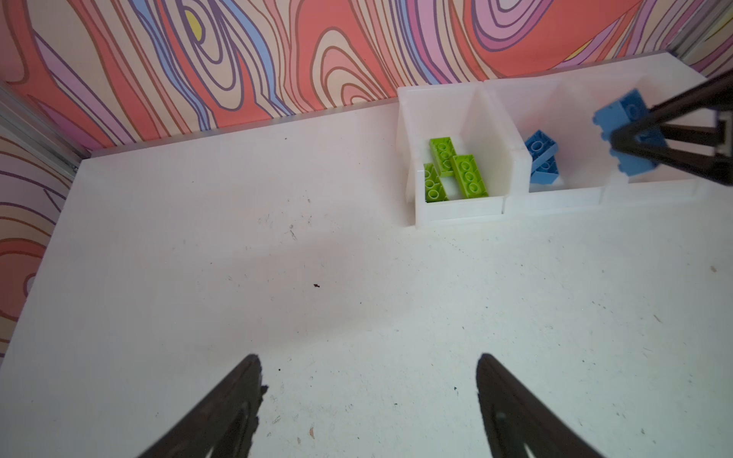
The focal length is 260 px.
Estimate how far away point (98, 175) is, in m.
0.39
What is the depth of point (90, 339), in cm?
27.7
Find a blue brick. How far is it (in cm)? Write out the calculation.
Position in the image: (540, 145)
Edge pixels: (529, 138), (547, 160)
Size in the image = sqrt((547 - 529)**2 + (160 - 138)**2) = 28 px
Real size ~ 3.8 cm
Distance = focal length * real size / size in the image = 260 * 3.8 / 28 = 35.3 cm
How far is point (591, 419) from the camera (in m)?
0.24
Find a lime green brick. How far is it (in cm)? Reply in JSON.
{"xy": [441, 145], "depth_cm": 39.1}
